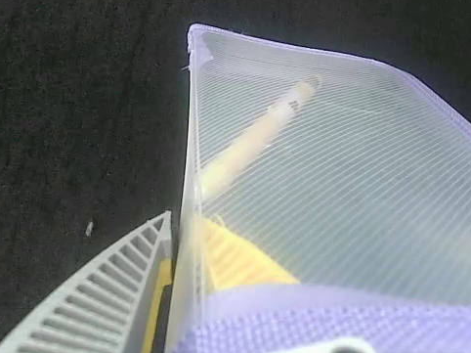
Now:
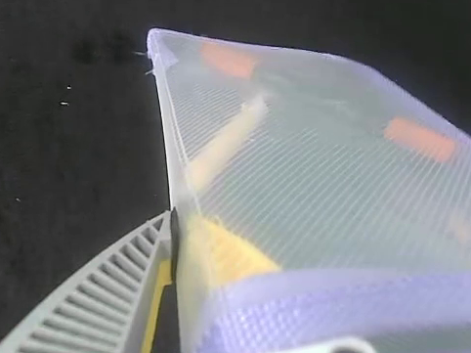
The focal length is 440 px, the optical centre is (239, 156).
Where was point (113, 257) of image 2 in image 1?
on the gripper
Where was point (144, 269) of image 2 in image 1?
on the gripper
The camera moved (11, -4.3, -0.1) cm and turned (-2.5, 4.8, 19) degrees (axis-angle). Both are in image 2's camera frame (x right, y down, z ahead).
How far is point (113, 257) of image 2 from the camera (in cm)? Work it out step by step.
Match in image 1: it moves with the camera, so can't triangulate
Depth ≈ 11.1 cm
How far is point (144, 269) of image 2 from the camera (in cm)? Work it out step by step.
Match in image 1: it moves with the camera, so can't triangulate
Depth ≈ 10.9 cm
